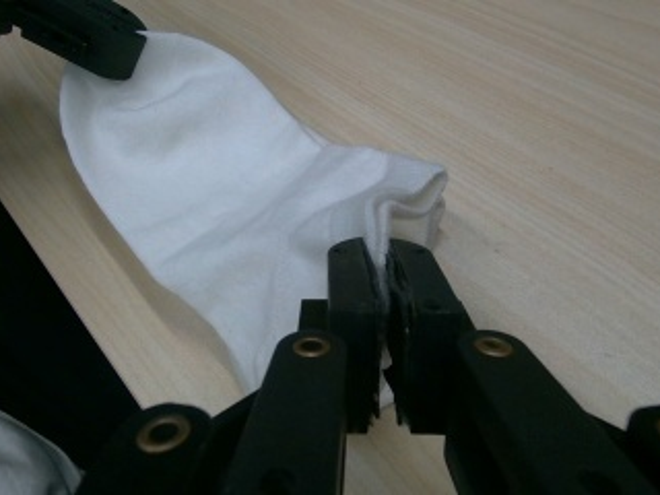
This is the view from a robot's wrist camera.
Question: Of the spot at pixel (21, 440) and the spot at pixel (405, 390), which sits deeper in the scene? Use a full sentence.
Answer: Of the two, the spot at pixel (21, 440) and the spot at pixel (405, 390), the farther is the spot at pixel (21, 440).

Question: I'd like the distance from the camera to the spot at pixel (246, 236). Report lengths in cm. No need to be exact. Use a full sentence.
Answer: In camera coordinates, the spot at pixel (246, 236) has a depth of 16cm.

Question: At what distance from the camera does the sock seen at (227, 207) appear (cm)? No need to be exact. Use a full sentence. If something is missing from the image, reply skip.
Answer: Seen from the camera, the sock seen at (227, 207) lies at a depth of 17cm.

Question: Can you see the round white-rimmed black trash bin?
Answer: no

